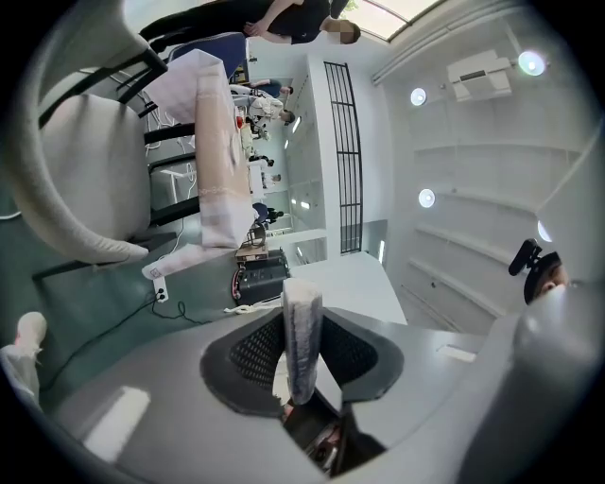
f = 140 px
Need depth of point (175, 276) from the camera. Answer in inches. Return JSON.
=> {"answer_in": 35.6}
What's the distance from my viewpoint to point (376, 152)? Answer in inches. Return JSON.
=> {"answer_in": 145.3}
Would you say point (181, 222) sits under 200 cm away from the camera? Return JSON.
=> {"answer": true}
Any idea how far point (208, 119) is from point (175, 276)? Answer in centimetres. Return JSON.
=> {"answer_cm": 115.9}
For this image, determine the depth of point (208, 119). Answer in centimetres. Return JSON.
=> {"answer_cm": 30.5}
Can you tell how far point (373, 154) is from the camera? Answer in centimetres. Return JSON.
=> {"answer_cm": 369.3}
